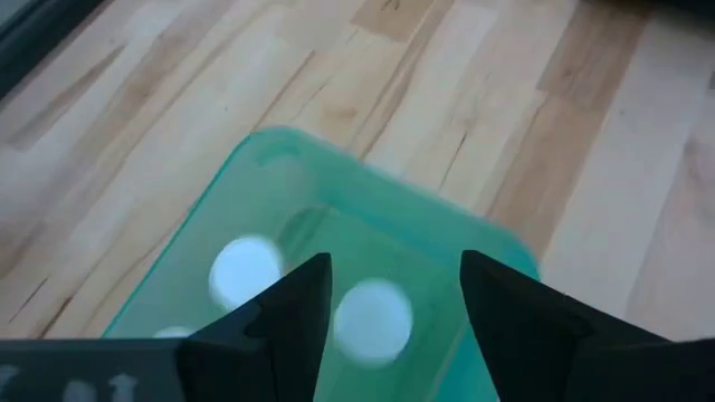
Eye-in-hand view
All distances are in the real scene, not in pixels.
Prompt: Pixel (155, 227) and pixel (470, 65): distance?
Response: 22.0 cm

Prompt: Pixel (406, 51) farther than pixel (678, 264) by?
Response: 6.1 cm

Prompt: Going by depth from the camera, is pixel (132, 312) the nearer one relative to pixel (470, 65)? (Y/N)
Response: Y

Prompt: Quick one: depth of pixel (453, 25)?
Response: 24.8 cm

Prompt: Estimate the camera's range to pixel (155, 227).
Response: 21.2 cm

Prompt: So how far away from us is pixel (215, 69) in this picture?
Response: 25.0 cm

